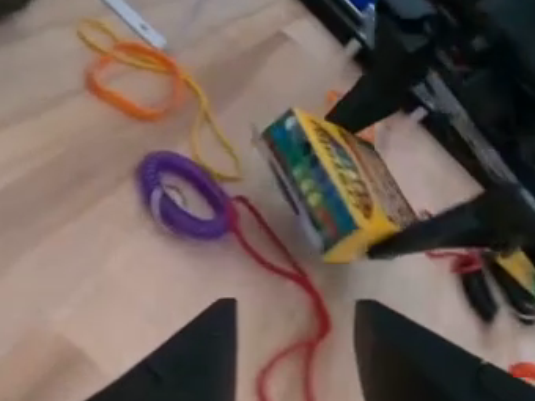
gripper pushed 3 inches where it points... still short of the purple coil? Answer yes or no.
yes
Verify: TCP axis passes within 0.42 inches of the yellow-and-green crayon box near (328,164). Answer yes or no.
no
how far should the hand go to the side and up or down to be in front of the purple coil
2 inches to the left and 0 inches up
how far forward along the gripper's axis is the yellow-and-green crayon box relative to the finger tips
6 inches
